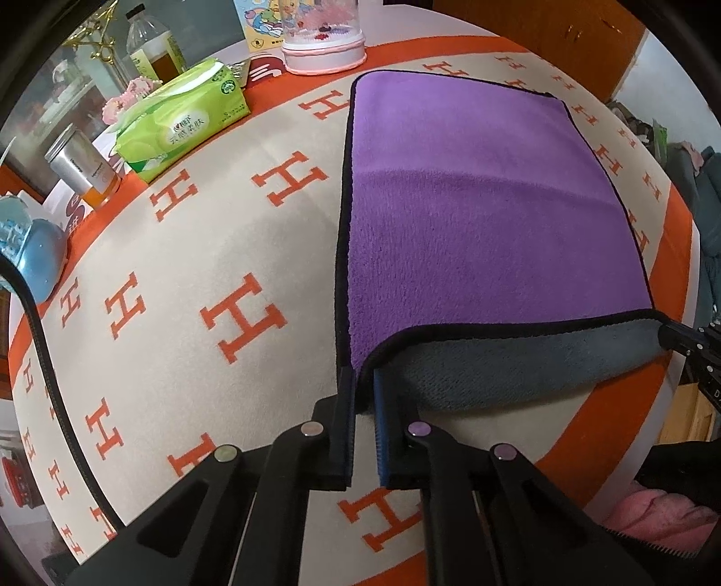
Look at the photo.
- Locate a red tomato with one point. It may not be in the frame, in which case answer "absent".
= absent
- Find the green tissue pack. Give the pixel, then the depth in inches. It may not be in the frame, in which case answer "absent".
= column 180, row 121, 6.8 inches
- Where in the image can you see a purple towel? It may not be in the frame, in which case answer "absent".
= column 473, row 203
